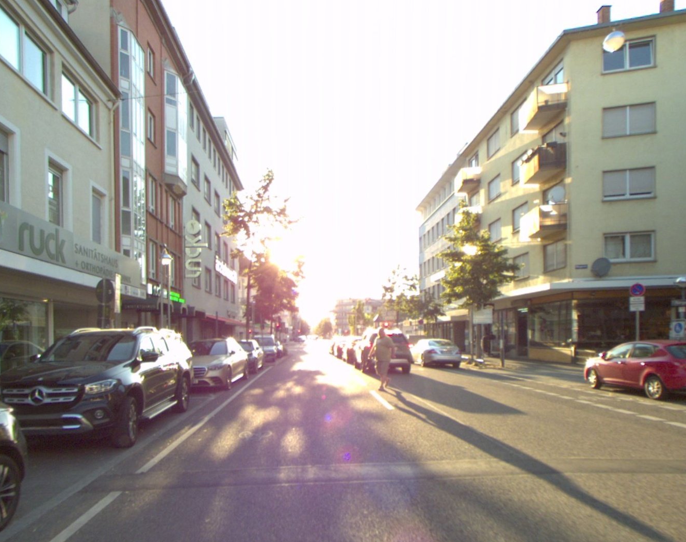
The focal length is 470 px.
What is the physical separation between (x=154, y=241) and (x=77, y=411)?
1586 centimetres

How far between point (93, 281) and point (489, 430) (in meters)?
10.1

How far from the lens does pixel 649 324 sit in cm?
2776

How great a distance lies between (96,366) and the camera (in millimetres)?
7234

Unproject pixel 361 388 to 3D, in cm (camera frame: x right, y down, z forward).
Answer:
(54, 348, 1356)

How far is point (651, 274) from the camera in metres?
23.6

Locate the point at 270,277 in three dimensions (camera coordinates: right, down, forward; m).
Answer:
(-3.92, 0.40, 24.91)

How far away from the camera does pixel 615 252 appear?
2426 centimetres

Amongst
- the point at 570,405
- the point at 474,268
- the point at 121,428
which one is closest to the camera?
the point at 121,428

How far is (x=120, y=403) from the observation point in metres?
6.04

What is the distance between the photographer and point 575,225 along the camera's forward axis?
24593mm

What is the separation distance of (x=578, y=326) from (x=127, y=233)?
81.9ft

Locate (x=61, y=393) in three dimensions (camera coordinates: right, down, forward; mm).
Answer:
(-3632, 1559, 5650)

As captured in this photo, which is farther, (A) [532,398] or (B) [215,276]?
(B) [215,276]

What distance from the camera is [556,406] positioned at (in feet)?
35.1

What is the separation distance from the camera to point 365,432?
24.8 ft

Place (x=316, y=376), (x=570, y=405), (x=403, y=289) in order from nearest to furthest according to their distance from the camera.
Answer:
(x=570, y=405), (x=316, y=376), (x=403, y=289)

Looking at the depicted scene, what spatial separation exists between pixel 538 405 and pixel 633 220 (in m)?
17.1

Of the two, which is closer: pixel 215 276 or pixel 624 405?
pixel 624 405

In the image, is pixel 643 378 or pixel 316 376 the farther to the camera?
pixel 316 376

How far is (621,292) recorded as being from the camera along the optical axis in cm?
2371

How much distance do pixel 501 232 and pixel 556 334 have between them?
8.36 m

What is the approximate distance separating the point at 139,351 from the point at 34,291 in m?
4.84
